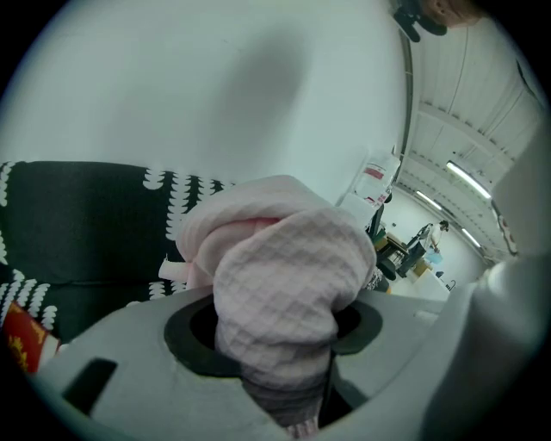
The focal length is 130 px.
Input: Of the cloth at pixel column 284, row 276 and the surface at column 310, row 165, which one is farther from the camera? Reply in plain English.
Output: That would be the surface at column 310, row 165.
Input: What's the range from the camera to the surface at column 386, row 166 (cm)? Reply in plain English.
Output: Roughly 86.8 centimeters from the viewpoint.
Input: Give me the depth of the surface at column 286, row 275. Answer in cm. Reply in plain English.
Output: Roughly 6.4 centimeters from the viewpoint.
